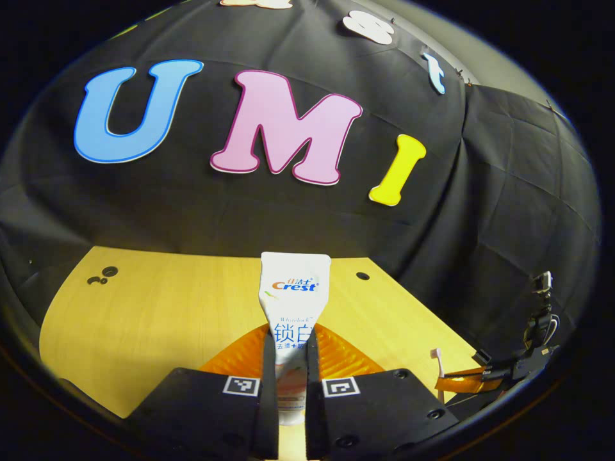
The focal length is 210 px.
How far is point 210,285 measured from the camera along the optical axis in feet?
1.57

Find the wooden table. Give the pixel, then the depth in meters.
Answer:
[160, 314], 0.326 meters

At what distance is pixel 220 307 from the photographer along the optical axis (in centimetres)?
42.0

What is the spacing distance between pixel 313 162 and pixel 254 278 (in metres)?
0.40

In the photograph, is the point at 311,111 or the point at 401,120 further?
the point at 401,120

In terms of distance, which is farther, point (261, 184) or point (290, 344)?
point (261, 184)

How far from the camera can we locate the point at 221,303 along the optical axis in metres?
0.43

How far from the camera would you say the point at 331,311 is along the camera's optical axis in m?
0.51

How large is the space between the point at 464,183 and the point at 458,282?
532 mm

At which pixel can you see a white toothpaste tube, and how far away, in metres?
(295, 291), 0.134 metres

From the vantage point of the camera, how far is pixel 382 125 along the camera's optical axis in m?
0.52

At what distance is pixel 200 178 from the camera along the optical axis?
426mm

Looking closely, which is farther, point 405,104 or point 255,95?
point 405,104

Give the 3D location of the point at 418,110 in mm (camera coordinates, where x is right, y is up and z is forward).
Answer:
(396, 477, 523)

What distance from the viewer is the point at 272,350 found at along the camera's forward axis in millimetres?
98

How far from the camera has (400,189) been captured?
688mm

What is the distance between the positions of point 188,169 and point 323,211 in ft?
1.33

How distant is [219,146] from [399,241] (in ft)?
2.66

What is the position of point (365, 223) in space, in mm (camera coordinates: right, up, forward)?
(209, 31, 718)
